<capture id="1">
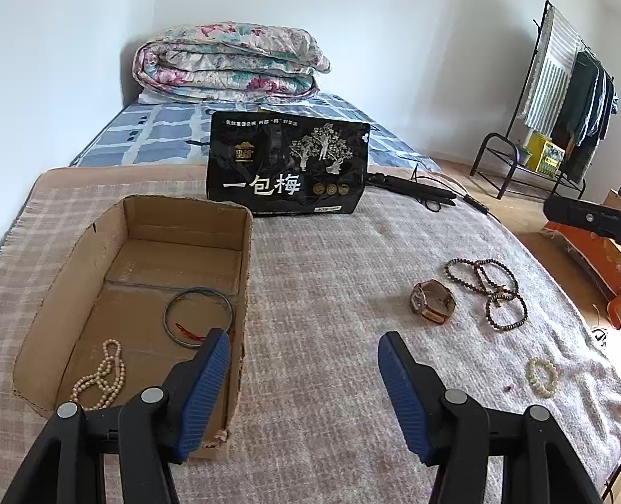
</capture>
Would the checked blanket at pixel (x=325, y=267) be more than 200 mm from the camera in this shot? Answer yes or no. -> Yes.
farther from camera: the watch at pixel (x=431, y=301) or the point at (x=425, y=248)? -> The point at (x=425, y=248).
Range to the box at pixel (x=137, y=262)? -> 310 mm.
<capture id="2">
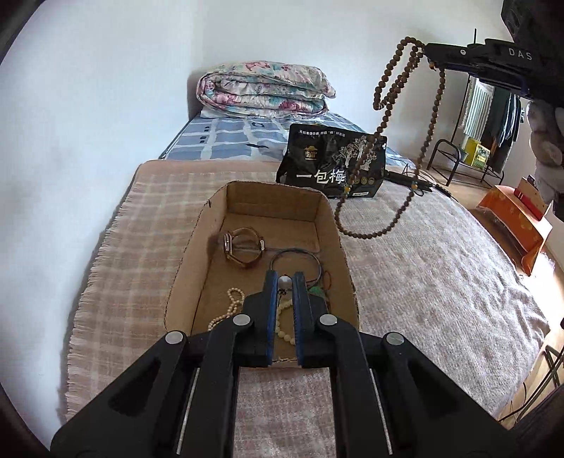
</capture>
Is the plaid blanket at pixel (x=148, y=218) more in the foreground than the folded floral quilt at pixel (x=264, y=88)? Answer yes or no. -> Yes.
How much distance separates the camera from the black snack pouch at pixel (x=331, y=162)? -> 412 mm.
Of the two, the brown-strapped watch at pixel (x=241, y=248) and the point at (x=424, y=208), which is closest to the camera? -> The brown-strapped watch at pixel (x=241, y=248).
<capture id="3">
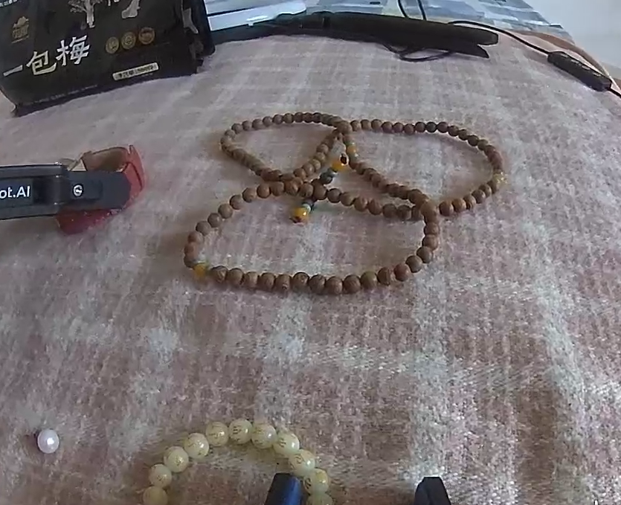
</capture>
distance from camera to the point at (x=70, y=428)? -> 137 mm.
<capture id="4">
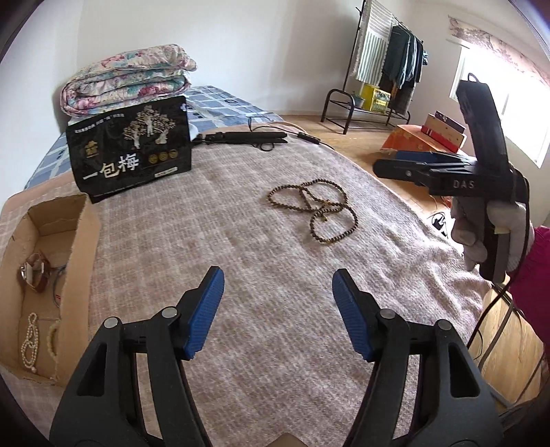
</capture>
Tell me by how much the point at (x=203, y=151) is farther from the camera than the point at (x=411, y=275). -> 177 mm.
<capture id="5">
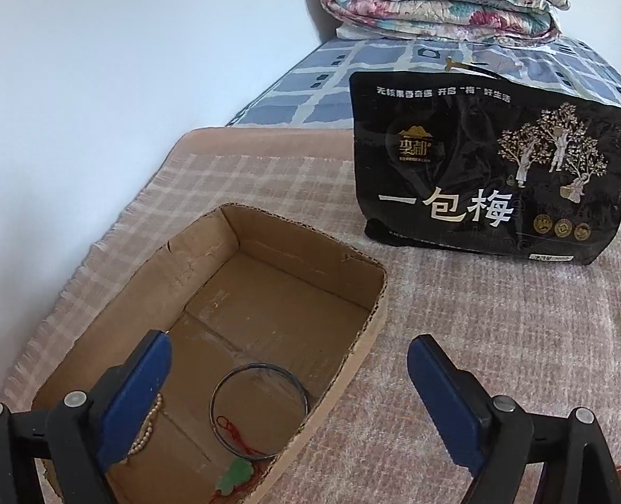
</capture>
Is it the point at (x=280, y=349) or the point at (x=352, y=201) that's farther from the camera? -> The point at (x=352, y=201).
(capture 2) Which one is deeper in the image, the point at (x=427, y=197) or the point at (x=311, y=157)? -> The point at (x=427, y=197).
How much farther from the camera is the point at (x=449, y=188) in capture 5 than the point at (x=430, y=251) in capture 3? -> 50 mm.
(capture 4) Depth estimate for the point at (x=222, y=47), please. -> 1181 mm.
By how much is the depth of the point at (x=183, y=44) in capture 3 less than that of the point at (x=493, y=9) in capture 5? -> 222 mm.
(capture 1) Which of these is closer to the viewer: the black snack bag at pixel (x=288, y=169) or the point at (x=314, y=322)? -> The point at (x=314, y=322).
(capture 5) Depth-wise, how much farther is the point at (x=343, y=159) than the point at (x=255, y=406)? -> 171 mm.
